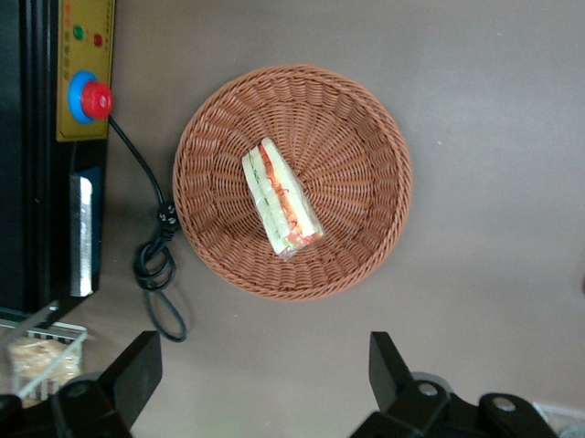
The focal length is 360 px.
Projected onto the approach axis, the distance from the fingertips to the basket at pixel (x=366, y=137) comes to 30.4 cm.
The lateral shift required before the jaws line up with the basket at pixel (x=366, y=137) is 10.3 cm right.
Measured in the wrist cam image, the basket at pixel (x=366, y=137)'s vertical distance from the end effector's aim line is 11.2 cm up.
